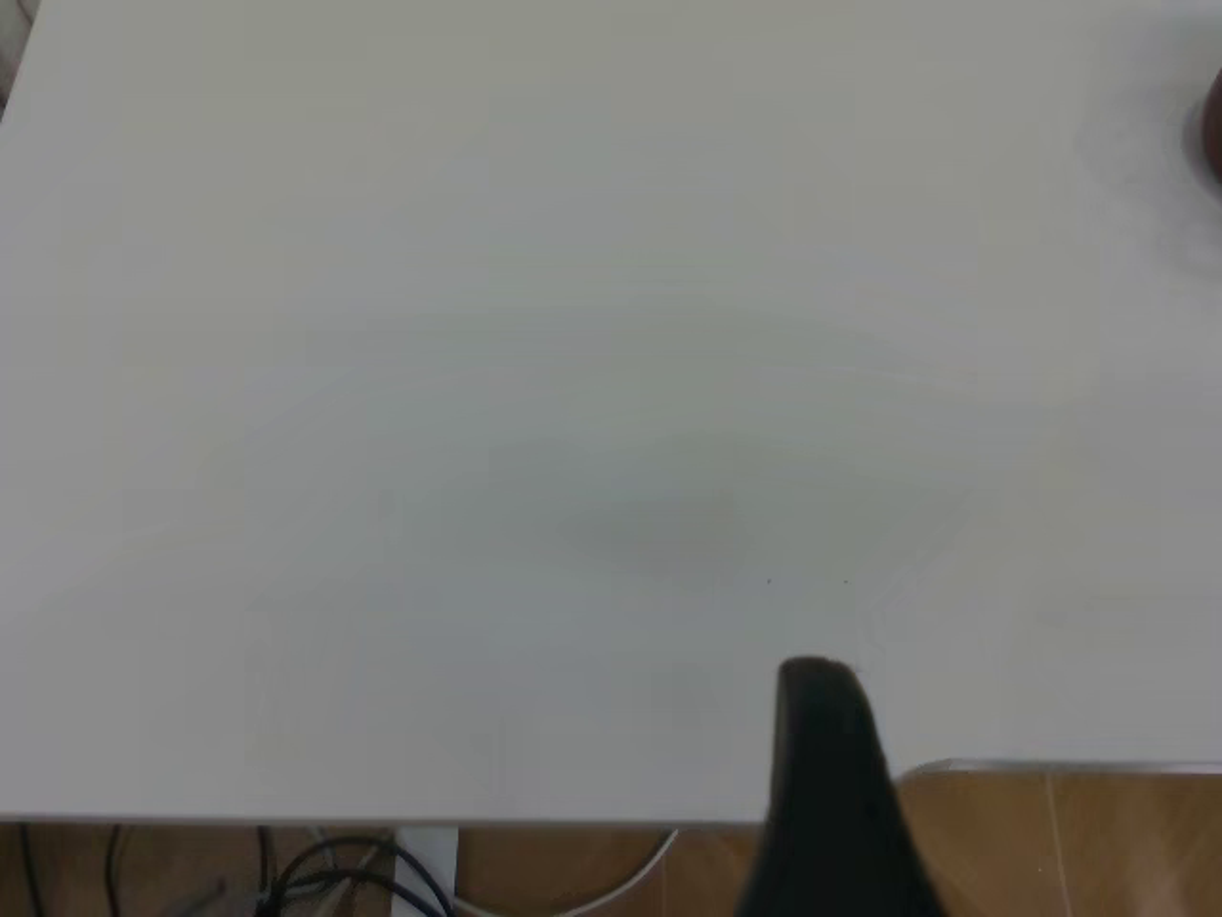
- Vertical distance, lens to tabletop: 46.4cm.
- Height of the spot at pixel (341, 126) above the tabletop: 0.0cm.
